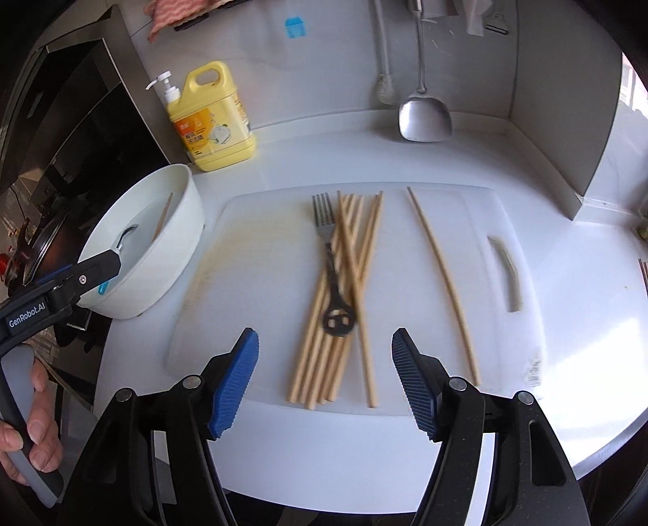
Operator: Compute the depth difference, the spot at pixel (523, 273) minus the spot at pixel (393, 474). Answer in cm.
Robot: 6 centimetres
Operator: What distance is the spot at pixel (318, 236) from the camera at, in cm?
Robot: 27 centimetres
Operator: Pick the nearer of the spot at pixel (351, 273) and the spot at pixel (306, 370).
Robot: The spot at pixel (306, 370)
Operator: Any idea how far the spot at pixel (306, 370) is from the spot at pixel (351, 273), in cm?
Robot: 9 centimetres
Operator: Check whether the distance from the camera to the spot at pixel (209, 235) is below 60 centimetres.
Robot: Yes
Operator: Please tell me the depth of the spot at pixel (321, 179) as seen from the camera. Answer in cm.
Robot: 35 centimetres
